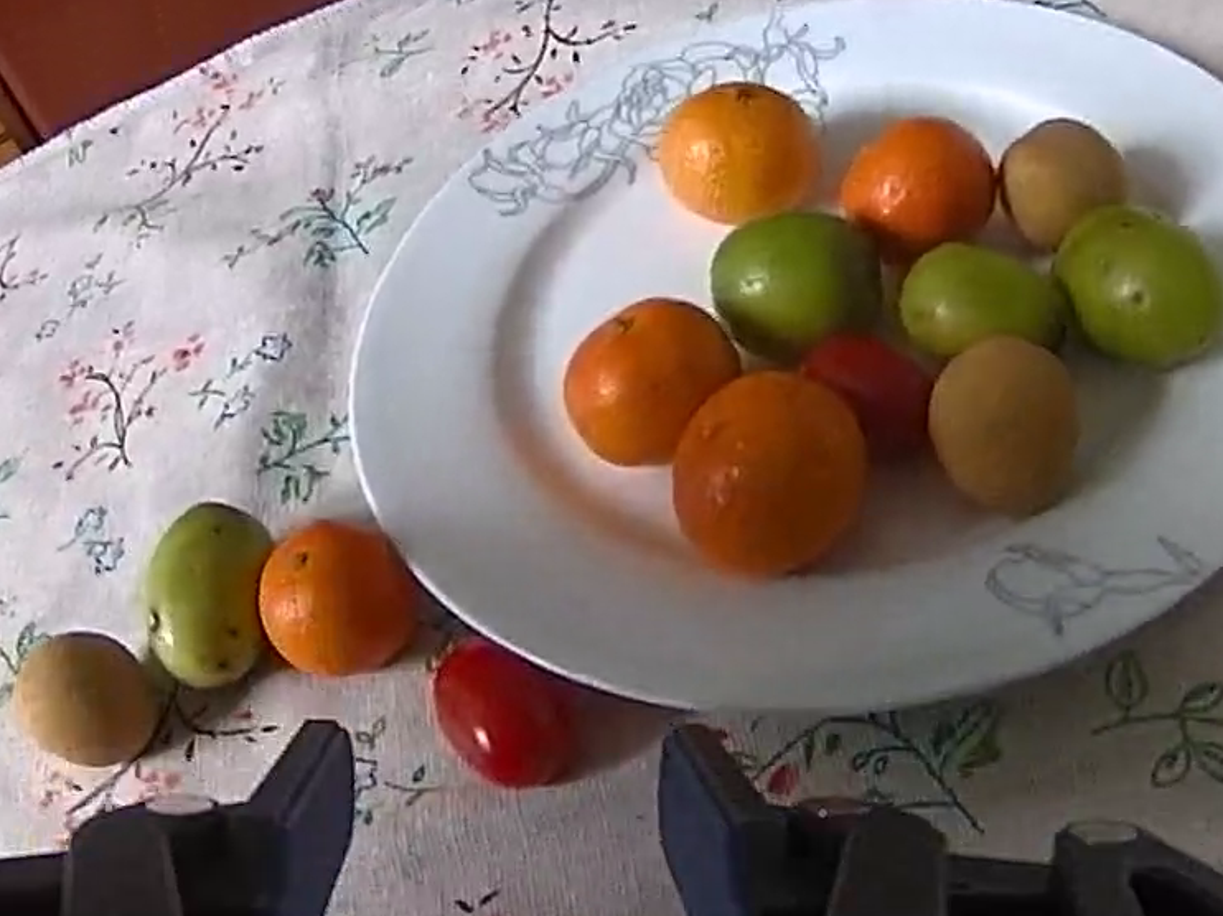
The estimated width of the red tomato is 2.6 centimetres.
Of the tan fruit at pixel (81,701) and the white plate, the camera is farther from the white plate.
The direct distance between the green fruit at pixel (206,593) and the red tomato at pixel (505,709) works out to 6.7 centimetres.
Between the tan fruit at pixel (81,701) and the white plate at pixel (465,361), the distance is 10.4 centimetres.
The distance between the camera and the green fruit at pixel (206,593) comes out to 22.4 centimetres.
